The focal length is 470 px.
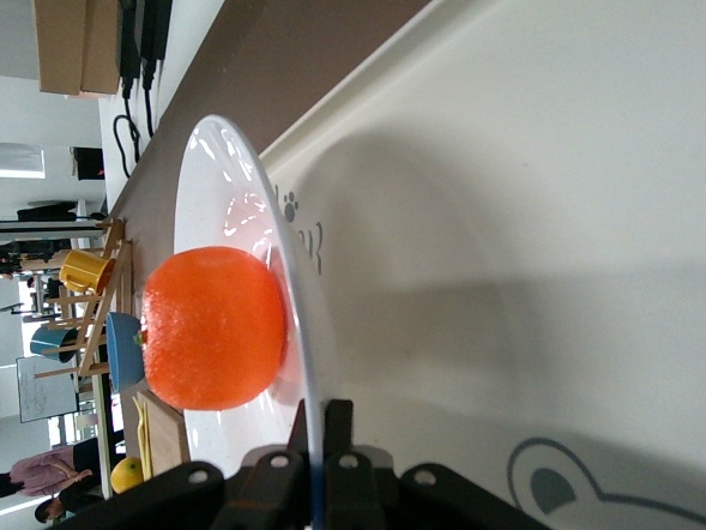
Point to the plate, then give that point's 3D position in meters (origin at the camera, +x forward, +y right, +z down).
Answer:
(230, 174), at (0.228, -0.060, -0.045)

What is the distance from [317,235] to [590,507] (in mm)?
180

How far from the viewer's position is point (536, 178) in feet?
0.477

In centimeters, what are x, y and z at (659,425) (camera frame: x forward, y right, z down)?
(11.9, 8.0, 4.2)

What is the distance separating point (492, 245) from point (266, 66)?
0.732ft

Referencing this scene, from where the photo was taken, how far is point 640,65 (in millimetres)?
117

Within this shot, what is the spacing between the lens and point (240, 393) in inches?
7.94

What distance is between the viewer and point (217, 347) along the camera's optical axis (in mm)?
194

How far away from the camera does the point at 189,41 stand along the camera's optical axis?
1.518ft

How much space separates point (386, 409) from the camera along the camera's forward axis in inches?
8.72

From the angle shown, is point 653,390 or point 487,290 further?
point 487,290

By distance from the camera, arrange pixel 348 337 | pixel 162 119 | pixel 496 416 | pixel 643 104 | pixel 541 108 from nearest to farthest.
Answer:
pixel 643 104, pixel 541 108, pixel 496 416, pixel 348 337, pixel 162 119

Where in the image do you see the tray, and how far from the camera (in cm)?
[548, 210], 14.2 cm

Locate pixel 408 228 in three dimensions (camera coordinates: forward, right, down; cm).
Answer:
(19.9, 2.4, -1.6)

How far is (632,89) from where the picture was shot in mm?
119

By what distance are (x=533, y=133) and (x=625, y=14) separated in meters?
0.038

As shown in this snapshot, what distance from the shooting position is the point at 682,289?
11.2cm

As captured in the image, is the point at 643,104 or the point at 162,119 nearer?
the point at 643,104

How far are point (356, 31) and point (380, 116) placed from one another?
0.049 m
